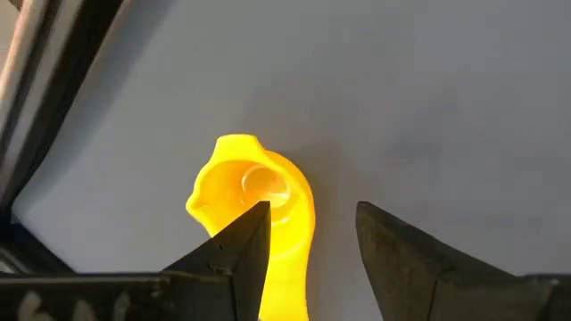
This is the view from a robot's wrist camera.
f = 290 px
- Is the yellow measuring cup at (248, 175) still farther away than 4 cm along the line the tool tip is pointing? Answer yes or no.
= no
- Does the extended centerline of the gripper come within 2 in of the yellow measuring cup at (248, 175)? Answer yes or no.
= yes
